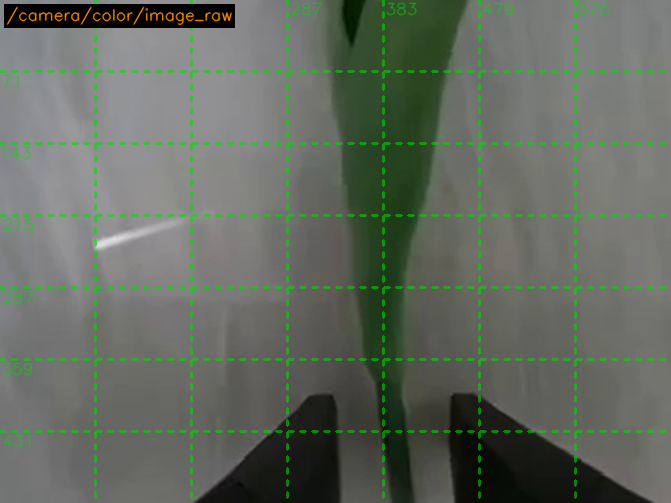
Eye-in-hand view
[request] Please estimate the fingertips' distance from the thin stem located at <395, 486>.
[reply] 0.011 m.
